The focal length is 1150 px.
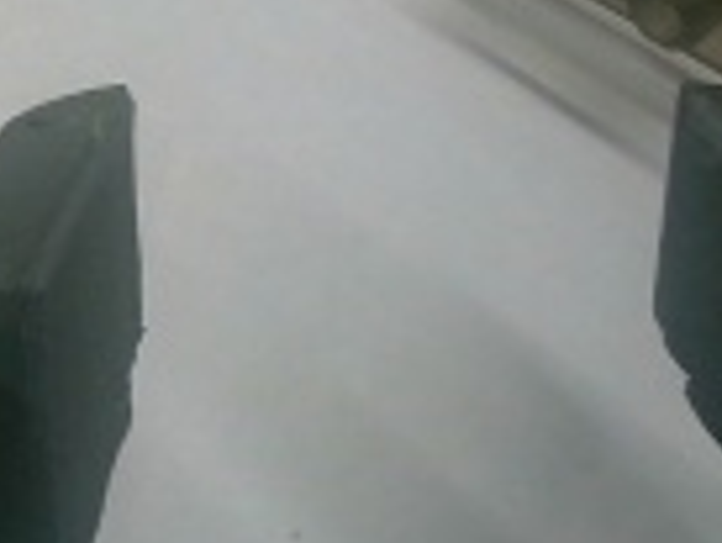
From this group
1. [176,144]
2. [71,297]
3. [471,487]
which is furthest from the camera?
[176,144]

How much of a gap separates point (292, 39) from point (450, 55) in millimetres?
22

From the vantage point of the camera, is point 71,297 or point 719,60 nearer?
point 71,297

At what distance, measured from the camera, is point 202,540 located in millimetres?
118

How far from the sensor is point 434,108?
0.486 ft

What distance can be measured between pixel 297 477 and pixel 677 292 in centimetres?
4.5

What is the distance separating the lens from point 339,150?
145 mm

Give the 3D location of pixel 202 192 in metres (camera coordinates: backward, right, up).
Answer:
(-0.141, -0.020, 0.010)

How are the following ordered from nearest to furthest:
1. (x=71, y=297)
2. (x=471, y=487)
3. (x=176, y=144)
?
(x=71, y=297) < (x=471, y=487) < (x=176, y=144)

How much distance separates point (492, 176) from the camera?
5.61 inches

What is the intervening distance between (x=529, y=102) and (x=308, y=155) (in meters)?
0.030

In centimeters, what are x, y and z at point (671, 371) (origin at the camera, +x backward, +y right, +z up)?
(-12.9, 3.4, -1.1)

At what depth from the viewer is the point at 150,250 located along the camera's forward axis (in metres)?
0.137

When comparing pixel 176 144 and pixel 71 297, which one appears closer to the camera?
pixel 71 297

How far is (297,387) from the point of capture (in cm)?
12.7

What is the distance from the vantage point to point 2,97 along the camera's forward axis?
0.149m

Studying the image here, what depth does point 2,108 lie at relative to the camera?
148mm

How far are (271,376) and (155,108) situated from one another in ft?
0.138

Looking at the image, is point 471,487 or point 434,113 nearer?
point 471,487

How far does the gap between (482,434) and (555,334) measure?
15mm

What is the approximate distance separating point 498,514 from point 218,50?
7.2cm

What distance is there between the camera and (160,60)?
0.152 m

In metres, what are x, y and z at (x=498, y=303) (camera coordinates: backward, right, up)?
(-0.133, 0.016, -0.003)
